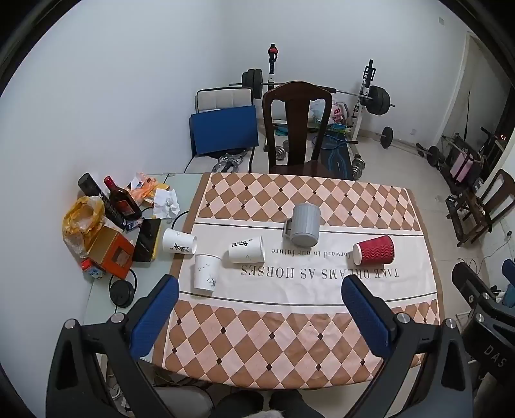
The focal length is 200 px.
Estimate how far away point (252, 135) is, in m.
1.316
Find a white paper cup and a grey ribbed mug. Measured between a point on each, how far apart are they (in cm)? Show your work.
White paper cup: at (249, 250), depth ~ 51.4 cm
Grey ribbed mug: at (301, 228), depth ~ 53.4 cm
Offset in the image plane ~ 15.2 cm
Depth offset = 53.4 - 51.4 = 2.0 cm
Total distance = sqrt(offset in the image plane**2 + depth offset**2) = sqrt(15.2**2 + 2.0**2) = 15.3 cm
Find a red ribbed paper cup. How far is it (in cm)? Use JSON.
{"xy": [378, 250], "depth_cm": 48.5}
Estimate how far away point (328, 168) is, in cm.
173.1
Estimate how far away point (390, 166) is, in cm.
198.7
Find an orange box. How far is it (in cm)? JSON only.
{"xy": [111, 251], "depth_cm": 45.7}
